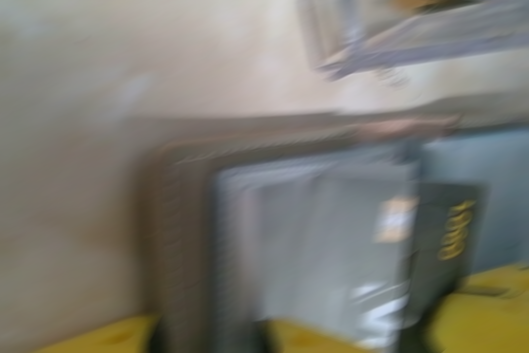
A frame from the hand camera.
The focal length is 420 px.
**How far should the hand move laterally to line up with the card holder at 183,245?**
0.6 cm left

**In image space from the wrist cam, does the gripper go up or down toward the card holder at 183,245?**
up

